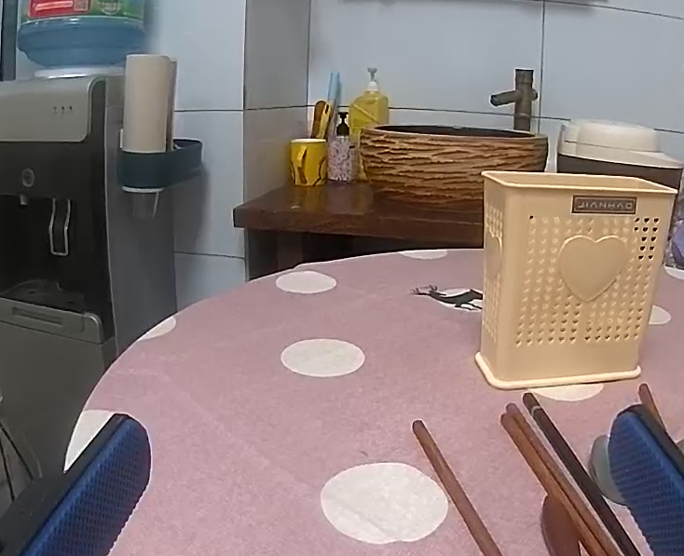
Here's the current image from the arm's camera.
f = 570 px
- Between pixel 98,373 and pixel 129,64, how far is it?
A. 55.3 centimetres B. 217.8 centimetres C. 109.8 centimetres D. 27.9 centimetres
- A
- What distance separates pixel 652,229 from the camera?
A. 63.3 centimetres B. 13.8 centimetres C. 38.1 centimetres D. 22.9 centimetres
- C
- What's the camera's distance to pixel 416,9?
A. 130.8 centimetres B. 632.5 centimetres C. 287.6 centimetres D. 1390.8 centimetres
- A
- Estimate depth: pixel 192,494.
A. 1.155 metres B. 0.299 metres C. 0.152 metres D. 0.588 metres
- B
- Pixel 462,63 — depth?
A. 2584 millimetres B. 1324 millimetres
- B
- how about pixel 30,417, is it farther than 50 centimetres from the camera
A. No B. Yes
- B
